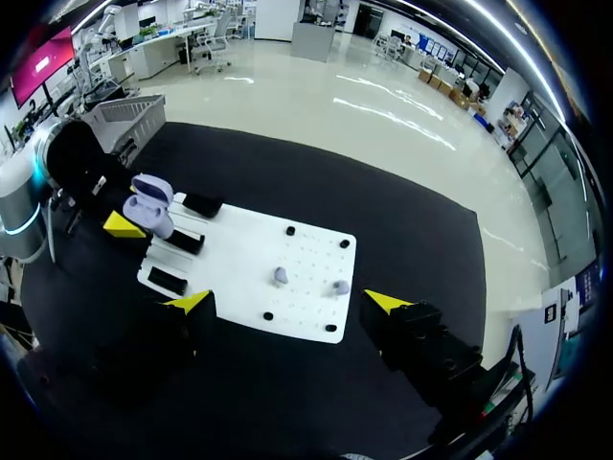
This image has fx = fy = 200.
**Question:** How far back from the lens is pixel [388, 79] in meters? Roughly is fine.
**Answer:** around 2.89 m

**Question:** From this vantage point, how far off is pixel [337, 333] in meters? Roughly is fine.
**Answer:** around 0.23 m

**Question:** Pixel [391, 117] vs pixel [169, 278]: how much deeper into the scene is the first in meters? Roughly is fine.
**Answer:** around 1.81 m

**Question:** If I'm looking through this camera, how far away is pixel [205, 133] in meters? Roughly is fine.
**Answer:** around 0.38 m

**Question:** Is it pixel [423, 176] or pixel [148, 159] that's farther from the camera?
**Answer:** pixel [423, 176]

